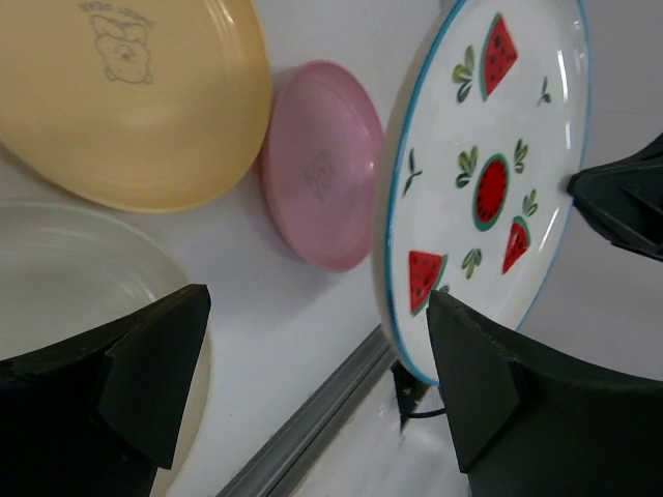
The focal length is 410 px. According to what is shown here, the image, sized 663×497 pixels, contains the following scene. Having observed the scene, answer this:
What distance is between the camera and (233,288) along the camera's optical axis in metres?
0.318

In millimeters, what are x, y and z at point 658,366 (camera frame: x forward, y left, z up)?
(718, -583, -203)

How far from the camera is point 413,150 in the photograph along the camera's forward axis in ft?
0.512

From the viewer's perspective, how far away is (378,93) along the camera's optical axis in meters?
0.507

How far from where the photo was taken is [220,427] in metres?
0.310

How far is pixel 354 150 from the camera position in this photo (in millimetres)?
459

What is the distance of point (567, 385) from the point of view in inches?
2.47

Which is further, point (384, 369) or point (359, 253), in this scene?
point (384, 369)

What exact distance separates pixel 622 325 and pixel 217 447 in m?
0.743

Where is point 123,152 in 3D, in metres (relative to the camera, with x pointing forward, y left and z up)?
(0.240, 0.123, 0.059)

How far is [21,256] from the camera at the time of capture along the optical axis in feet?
0.659

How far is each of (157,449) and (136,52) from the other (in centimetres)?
23.4

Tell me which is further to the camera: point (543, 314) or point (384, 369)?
point (543, 314)

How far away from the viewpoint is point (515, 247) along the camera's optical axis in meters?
0.255

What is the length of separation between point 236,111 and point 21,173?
0.491 ft

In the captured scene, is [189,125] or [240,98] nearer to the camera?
[189,125]

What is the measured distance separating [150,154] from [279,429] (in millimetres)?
259

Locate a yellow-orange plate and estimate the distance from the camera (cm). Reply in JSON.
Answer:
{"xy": [135, 104], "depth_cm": 24.6}
